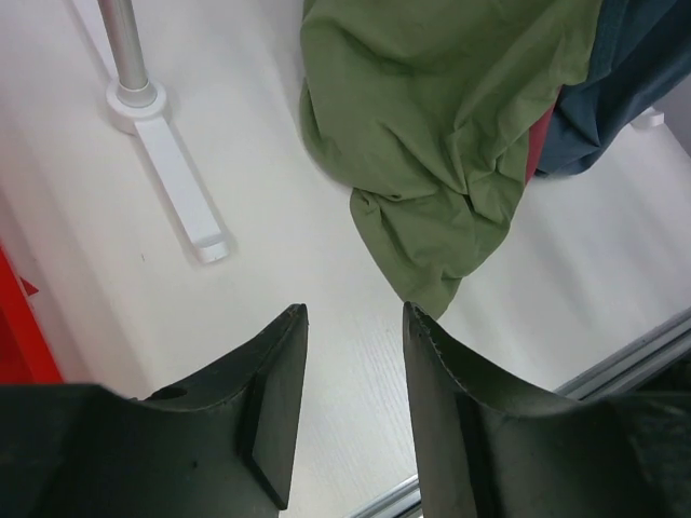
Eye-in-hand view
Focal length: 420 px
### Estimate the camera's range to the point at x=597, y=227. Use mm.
About 528 mm.

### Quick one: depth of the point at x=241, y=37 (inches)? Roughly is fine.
About 20 in.

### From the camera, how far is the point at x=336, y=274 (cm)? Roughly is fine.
About 42 cm.

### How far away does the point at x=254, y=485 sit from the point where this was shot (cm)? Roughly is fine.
About 8 cm.

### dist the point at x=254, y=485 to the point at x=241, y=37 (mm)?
About 533 mm.

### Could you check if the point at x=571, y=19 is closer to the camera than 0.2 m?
Nope.

